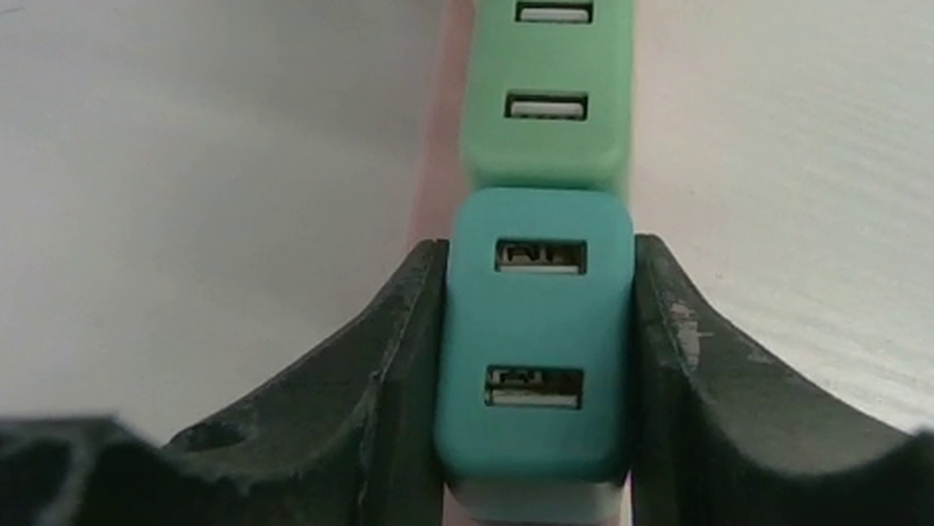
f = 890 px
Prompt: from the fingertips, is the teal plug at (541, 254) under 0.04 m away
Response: yes

